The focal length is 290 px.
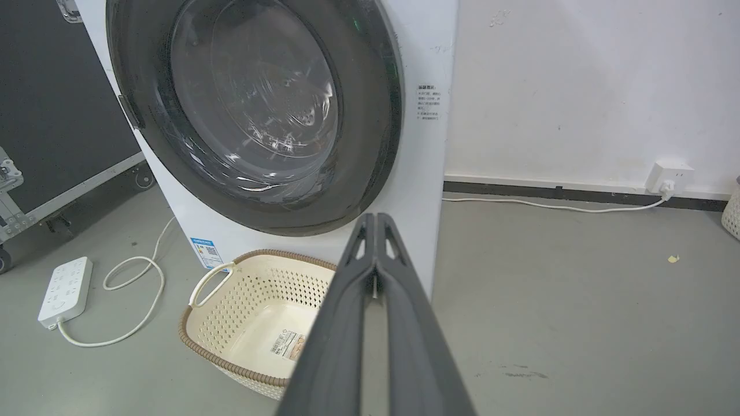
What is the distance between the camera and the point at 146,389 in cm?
54.7

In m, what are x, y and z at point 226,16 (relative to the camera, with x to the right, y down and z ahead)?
(-0.211, -0.282, 0.411)

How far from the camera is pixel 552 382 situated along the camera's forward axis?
51.3 cm

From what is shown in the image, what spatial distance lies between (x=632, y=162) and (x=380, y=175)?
916 mm

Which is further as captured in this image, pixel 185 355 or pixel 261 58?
pixel 185 355

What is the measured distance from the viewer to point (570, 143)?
2.821 feet

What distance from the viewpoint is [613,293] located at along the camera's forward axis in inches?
25.77

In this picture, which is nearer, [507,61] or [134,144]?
[507,61]

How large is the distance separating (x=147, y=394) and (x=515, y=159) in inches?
44.64

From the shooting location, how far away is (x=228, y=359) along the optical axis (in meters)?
0.581

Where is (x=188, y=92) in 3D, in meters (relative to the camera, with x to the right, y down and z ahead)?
(-0.320, -0.203, 0.496)

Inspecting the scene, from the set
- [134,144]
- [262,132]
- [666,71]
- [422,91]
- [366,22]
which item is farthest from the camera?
[134,144]

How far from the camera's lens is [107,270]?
0.846 m

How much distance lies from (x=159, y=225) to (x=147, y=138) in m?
0.655

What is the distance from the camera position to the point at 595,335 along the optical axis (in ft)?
1.888

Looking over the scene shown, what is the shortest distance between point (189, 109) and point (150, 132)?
0.081 meters

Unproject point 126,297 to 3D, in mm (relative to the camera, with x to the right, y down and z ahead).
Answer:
(-660, 252, 748)

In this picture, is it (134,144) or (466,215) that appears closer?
(466,215)

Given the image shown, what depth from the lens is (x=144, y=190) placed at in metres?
1.265

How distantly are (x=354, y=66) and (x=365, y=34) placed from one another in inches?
1.58

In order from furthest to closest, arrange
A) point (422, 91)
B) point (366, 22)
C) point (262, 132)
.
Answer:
point (262, 132), point (422, 91), point (366, 22)

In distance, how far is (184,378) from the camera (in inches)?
22.09

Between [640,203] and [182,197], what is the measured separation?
1.336 metres
